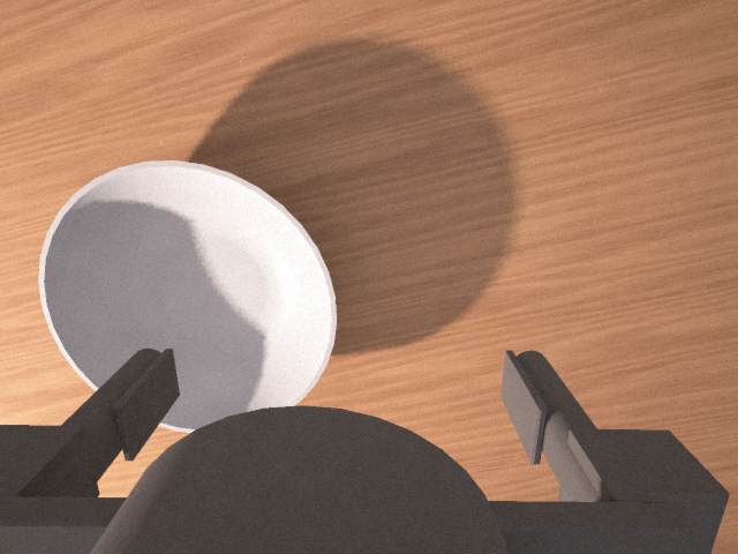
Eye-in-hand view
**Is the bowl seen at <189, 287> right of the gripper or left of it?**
left

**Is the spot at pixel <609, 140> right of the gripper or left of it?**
right

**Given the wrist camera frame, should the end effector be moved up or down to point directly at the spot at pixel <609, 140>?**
up

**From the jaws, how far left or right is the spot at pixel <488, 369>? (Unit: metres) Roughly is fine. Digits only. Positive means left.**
-0.09

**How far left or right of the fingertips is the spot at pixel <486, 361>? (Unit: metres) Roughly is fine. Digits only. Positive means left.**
-0.09

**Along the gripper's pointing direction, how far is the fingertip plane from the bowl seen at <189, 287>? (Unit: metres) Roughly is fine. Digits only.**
0.16

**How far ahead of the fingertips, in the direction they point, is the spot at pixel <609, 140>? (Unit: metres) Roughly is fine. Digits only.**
0.16

